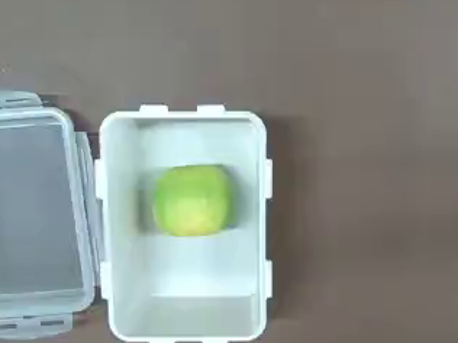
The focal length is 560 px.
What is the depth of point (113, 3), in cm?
58.5
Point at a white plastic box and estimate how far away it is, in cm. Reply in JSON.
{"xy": [189, 320], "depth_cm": 57.7}
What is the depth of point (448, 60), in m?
0.61
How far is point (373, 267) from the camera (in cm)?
63.9
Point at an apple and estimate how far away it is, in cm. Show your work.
Location: (192, 200)
Edges: (155, 201), (236, 201)
Size in the image = 236 - 155 = 81 px
Actual size ~ 7.7 cm
Depth = focal length * actual size / size in the image = 560 * 7.7 / 81 = 53.2 cm
